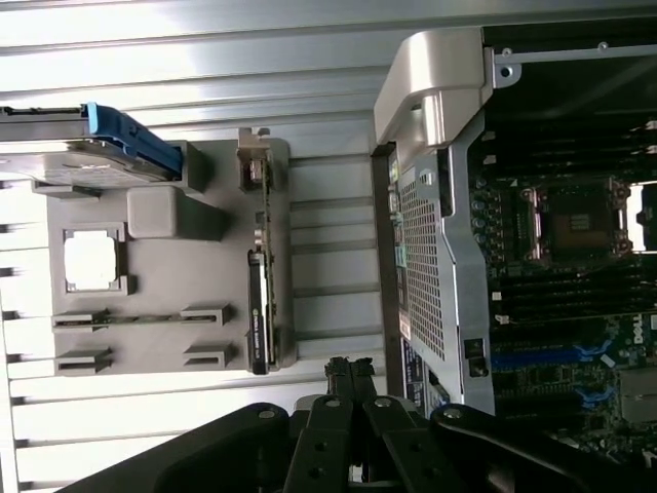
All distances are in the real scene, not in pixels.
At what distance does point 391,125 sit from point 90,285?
11.20 inches

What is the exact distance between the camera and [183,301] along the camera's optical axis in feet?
1.198

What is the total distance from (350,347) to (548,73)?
0.261m

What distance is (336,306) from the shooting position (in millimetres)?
372

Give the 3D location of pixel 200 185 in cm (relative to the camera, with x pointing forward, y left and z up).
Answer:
(35.4, 11.1, 5.8)

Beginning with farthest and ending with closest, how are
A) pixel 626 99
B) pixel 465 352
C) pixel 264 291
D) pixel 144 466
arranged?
pixel 626 99, pixel 264 291, pixel 465 352, pixel 144 466

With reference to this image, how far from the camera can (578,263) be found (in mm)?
355

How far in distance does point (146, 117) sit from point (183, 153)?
8.1cm

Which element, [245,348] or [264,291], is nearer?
[264,291]

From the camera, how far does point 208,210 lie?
0.319 metres

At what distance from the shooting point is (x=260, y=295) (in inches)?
11.42

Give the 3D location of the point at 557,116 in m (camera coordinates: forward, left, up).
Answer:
(0.347, -0.200, 0.117)

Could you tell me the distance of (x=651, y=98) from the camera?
31.6 cm

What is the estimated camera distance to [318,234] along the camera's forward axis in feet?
1.219

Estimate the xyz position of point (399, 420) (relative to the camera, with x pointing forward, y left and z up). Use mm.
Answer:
(100, -18, -42)

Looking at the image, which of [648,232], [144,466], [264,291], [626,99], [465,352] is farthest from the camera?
[648,232]

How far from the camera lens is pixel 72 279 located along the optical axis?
1.139ft

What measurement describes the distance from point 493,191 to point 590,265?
0.110 metres

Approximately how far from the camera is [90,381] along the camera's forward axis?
0.374 meters

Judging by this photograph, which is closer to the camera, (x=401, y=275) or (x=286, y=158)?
(x=401, y=275)

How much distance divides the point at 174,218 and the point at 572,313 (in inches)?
13.26

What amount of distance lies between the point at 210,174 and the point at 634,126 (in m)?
0.378

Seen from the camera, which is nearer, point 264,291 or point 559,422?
point 264,291
